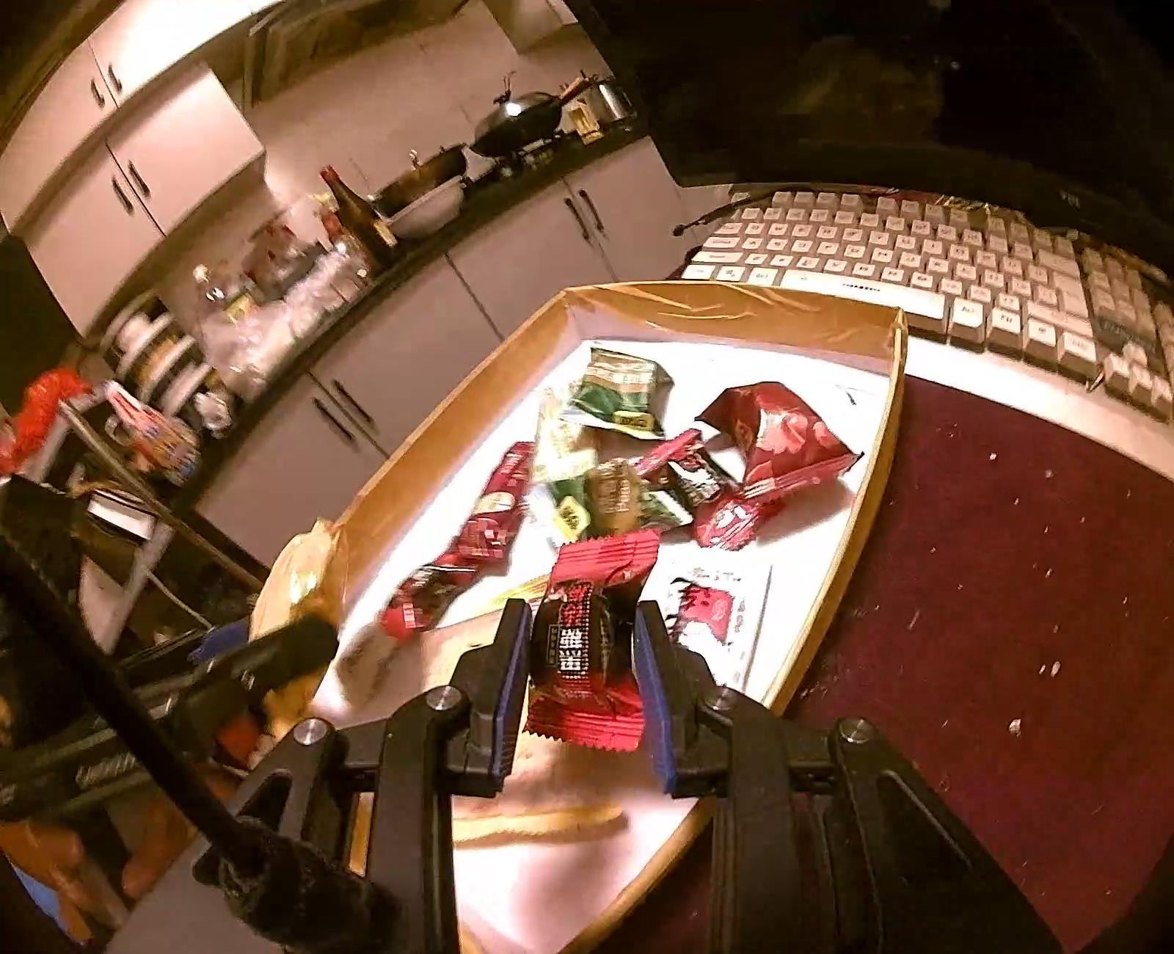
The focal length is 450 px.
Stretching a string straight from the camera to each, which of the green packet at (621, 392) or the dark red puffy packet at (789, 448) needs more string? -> the green packet
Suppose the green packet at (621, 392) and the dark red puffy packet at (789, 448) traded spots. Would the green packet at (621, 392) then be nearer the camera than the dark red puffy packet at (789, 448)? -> yes
